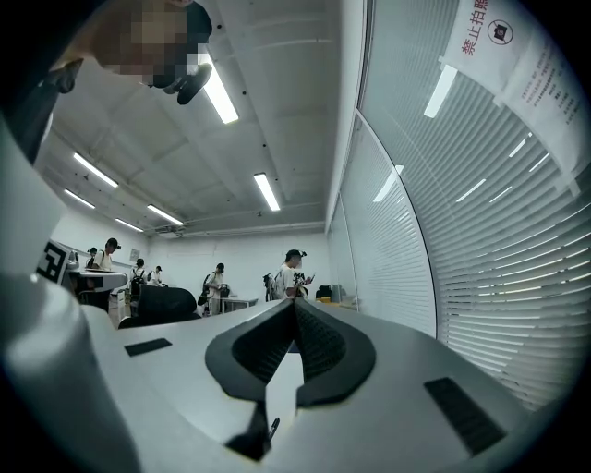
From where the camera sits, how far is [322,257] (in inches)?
158.43

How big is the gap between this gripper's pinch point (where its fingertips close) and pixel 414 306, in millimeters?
748

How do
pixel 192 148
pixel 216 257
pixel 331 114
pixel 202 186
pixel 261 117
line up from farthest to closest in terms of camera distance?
pixel 216 257, pixel 202 186, pixel 192 148, pixel 261 117, pixel 331 114

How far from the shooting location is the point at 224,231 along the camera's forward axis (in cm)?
416.4

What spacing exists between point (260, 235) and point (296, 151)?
284.4cm

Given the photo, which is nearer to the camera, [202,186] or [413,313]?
[413,313]

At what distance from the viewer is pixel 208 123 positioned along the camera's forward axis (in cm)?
186.7

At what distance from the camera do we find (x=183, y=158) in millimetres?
2468

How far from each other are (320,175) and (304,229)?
1.77 meters

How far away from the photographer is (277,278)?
67.79 inches

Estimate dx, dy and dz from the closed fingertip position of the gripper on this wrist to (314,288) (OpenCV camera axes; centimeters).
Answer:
(54.9, 156.3, 366.7)

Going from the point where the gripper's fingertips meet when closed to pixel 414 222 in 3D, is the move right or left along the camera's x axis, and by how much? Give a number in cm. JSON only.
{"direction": "right", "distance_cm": 53.3}

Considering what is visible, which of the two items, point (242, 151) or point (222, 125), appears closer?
point (222, 125)

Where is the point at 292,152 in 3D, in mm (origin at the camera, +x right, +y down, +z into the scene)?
(-62, -1611, 2623)

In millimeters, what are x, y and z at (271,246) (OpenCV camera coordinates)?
(-739, 455, 4351)

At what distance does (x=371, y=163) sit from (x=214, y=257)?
16.874ft

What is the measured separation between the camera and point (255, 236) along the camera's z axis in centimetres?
453.5

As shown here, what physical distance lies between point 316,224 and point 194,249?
4639 millimetres

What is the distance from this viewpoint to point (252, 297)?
3.89 meters

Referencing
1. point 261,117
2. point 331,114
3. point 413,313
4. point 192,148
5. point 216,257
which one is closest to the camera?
point 413,313

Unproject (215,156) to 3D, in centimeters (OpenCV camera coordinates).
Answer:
(-175.4, -165.8, 260.8)

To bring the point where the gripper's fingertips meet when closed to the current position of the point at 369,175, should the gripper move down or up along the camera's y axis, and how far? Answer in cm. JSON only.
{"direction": "up", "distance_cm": 46.0}

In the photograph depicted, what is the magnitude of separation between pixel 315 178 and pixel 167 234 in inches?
242.62

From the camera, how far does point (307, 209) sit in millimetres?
4371

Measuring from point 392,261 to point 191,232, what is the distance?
5.81m

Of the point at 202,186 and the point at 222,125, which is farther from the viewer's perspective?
the point at 202,186

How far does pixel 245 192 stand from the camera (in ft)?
12.97
